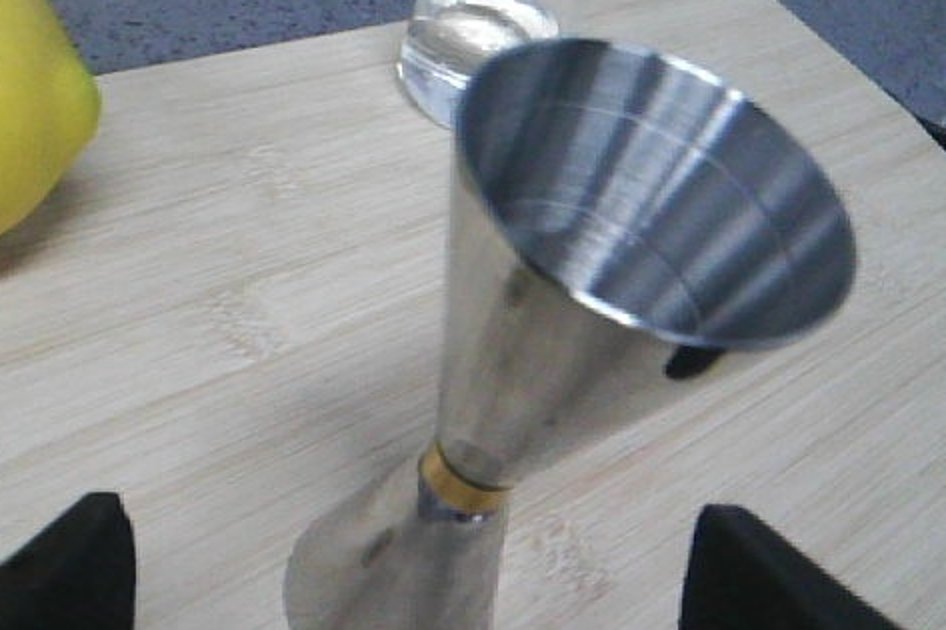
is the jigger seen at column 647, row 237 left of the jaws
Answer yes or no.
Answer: No.
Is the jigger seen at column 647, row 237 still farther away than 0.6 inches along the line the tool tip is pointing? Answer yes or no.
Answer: Yes.
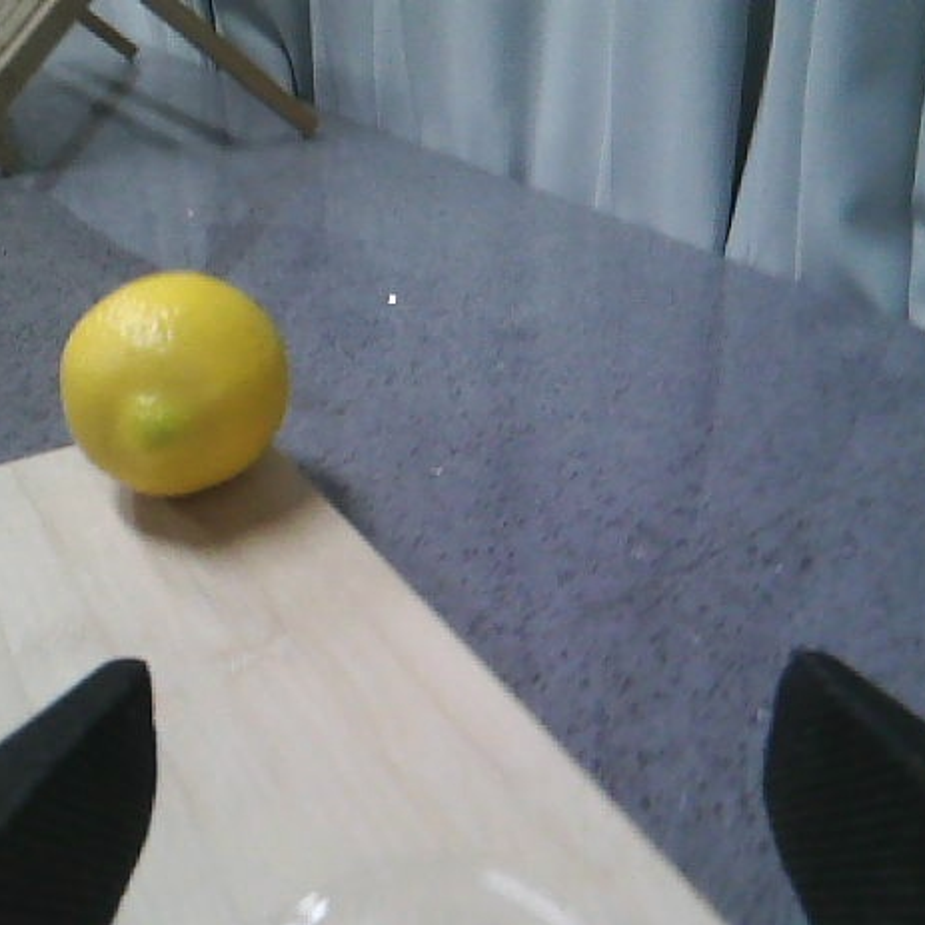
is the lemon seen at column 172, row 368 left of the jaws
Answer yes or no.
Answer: Yes.
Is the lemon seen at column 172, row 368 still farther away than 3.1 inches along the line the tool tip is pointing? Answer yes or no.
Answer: Yes.
